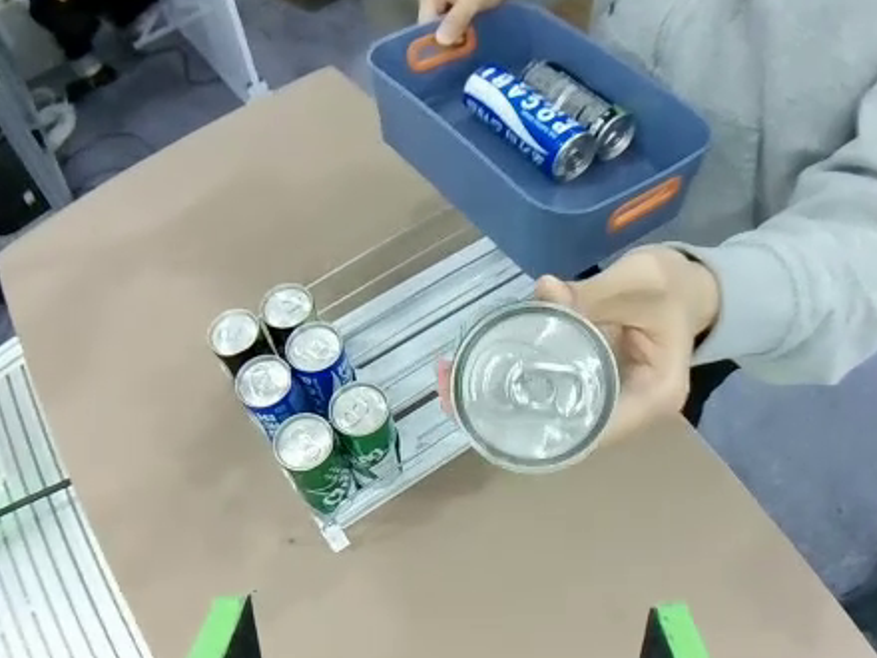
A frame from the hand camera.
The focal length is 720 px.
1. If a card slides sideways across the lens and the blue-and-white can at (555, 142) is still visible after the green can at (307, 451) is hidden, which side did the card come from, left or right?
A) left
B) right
A
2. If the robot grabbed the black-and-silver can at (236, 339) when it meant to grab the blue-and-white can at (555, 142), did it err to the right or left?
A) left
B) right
A
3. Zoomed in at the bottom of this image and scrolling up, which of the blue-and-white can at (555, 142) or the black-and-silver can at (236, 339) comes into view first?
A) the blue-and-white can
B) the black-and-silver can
B
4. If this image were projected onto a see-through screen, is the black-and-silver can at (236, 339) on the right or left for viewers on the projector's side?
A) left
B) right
A
